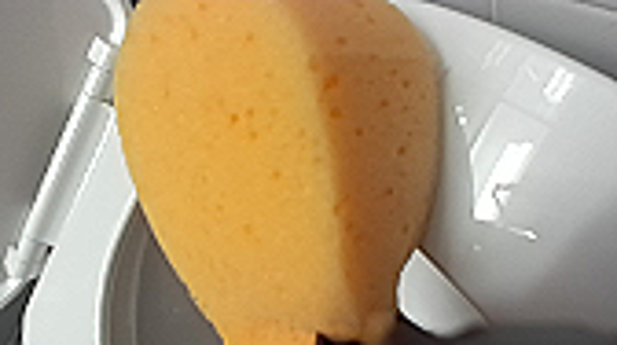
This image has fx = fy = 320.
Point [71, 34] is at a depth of 9 in.
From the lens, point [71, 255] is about 10 in away.
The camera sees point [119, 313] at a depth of 10 in.
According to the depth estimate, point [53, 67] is 10 in from the camera.
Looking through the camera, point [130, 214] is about 9 in away.
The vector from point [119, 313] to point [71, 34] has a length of 9 in.
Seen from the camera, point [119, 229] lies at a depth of 10 in.
